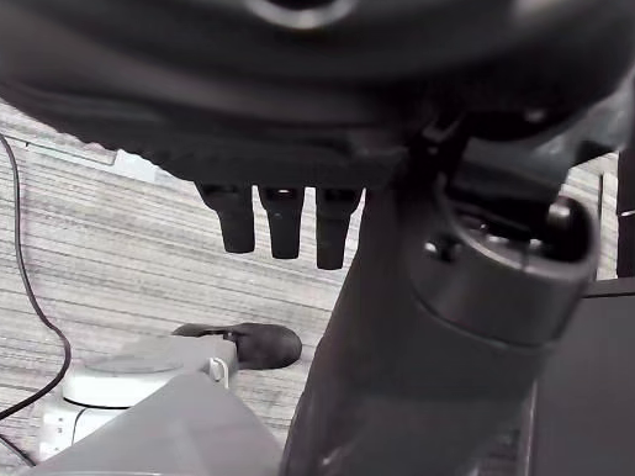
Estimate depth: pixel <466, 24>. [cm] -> 4.1 centimetres.
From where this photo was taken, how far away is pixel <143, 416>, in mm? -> 174 millimetres from the camera.
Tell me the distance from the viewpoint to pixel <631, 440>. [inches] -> 12.2 inches.
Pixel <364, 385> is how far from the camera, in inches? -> The camera is 2.8 inches from pixel <364, 385>.
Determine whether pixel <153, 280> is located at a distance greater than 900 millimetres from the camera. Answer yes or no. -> no
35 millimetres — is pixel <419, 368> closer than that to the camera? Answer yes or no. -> no
